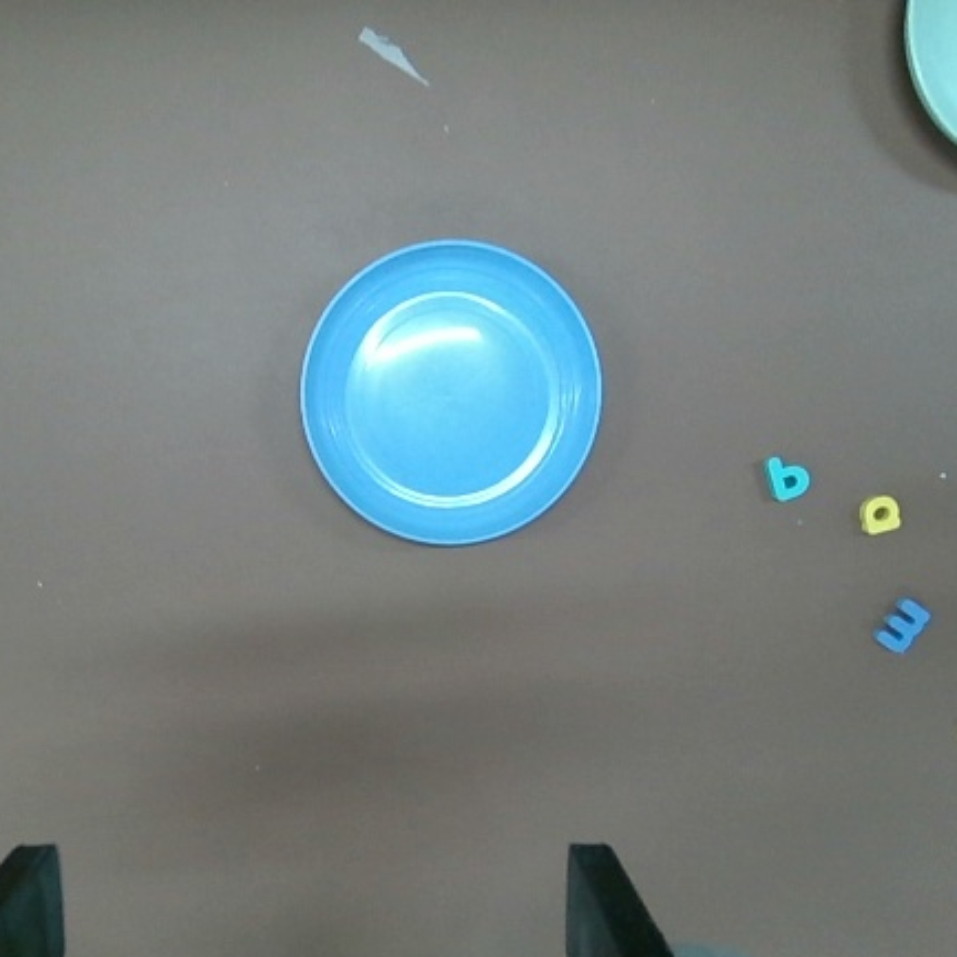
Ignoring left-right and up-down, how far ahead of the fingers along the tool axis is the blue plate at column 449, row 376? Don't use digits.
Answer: Four hundred twenty-four millimetres
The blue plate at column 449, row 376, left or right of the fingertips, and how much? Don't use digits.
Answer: Right by sixty-two millimetres
